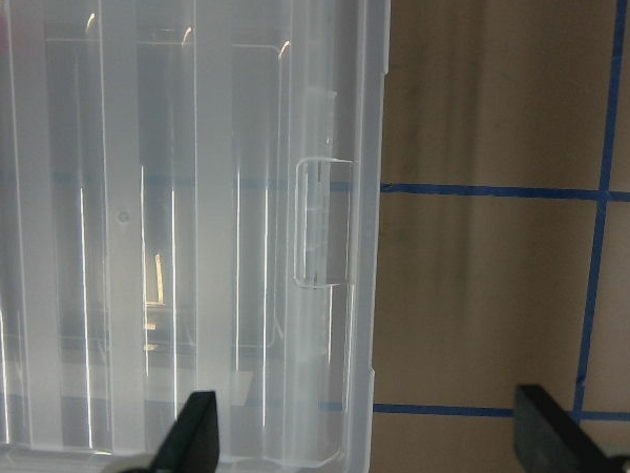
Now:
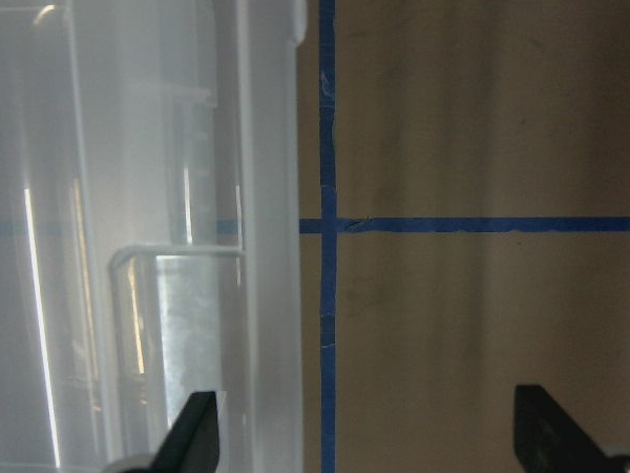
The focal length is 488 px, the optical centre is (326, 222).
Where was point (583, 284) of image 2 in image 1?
[534, 233]
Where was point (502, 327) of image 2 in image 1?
[480, 260]
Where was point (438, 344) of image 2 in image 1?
[438, 270]
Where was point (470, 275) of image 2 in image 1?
[460, 224]
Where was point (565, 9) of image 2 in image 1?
[523, 56]
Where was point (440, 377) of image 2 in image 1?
[439, 293]
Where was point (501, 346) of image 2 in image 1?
[480, 273]
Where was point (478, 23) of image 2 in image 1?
[469, 62]
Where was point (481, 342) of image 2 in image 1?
[466, 269]
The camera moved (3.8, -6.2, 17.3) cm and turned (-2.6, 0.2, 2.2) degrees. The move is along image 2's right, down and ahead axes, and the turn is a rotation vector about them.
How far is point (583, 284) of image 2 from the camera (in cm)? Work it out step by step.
Same point in image 1: (534, 233)
Lens distortion: small
Corrected for the turn = (534, 233) rotated by (2.6, -0.2, -2.2) degrees = (532, 203)
Disparity in y = 203 - 284 = -81 px
Pixels from centre = 203 - 222 = -19 px
Depth = (focal length * move down - pixels from centre * move ahead) / disparity = (488 * (-6.2) - (-19) * 17.3) / (-81) = (-3025.6 - (-328.7)) / (-81) = -2696.9 / (-81) = 33.3 cm
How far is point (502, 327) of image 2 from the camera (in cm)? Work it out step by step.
Same point in image 1: (480, 260)
Lens distortion: small
Corrected for the turn = (480, 260) rotated by (2.6, -0.2, -2.2) degrees = (479, 232)
Disparity in y = 232 - 327 = -95 px
Pixels from centre = 232 - 222 = 10 px
Depth = (focal length * move down - pixels from centre * move ahead) / disparity = (488 * (-6.2) - 10 * 17.3) / (-95) = (-3025.6 - 173) / (-95) = -3198.6 / (-95) = 33.7 cm
